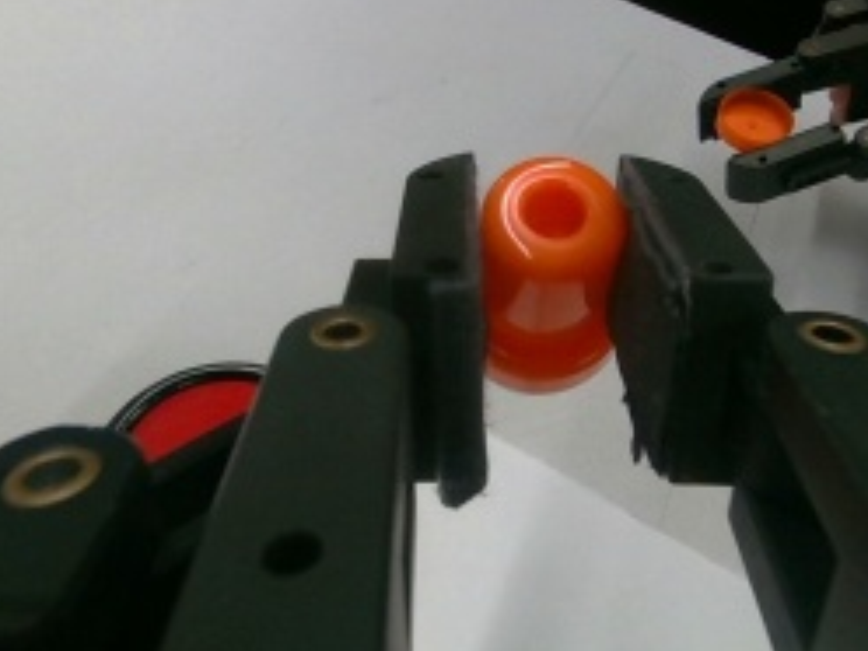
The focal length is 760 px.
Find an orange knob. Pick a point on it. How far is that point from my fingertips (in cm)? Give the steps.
Where the fingertips would meet: pixel (527, 261), depth ≈ 10.8 cm
Orange knob: pixel (551, 208), depth ≈ 10.5 cm
Forward = object depth - fingertip depth = 10.5 - 10.8 = -0.3 cm
Right of the fingertips ≈ 0.3 cm
Down from the fingertips ≈ -0.7 cm
Total distance = sqrt(forward^2 + right^2 + down^2) = sqrt((-0.3)^2 + 0.3^2 + (-0.7)^2) = 0.8 cm
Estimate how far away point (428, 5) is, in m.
0.413
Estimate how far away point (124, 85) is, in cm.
31.2
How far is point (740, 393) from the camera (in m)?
0.083
